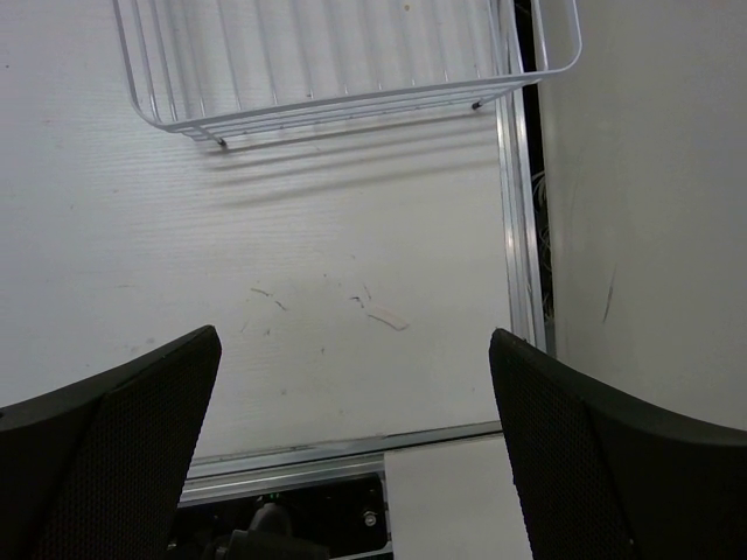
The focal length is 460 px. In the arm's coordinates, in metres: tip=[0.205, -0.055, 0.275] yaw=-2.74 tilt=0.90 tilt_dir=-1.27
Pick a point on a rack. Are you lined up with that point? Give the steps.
Rack: pixel (218, 69)
Going straight down, the gripper lands at: (328, 305)
Offset right in the picture ≈ -0.098 m
Offset up in the picture ≈ 0.207 m
Picture right, in the arm's axes = (cos(yaw), sin(yaw)) = (cos(-2.74), sin(-2.74)) = (-0.920, -0.391)
Picture up, in the arm's axes = (-sin(yaw), cos(yaw)) = (0.391, -0.920)
Move = offset right × picture right + offset up × picture up = -0.098 × (-0.920, -0.391) + 0.207 × (0.391, -0.920) = (0.171, -0.152) m
Target = tip + move = (0.205, -0.055) + (0.171, -0.152) = (0.376, -0.207) m
Length of the move = √(0.171² + (-0.152)²) = 0.229 m
Lined up (within 0.02 m)? 0.229 ≥ 0.02, so no
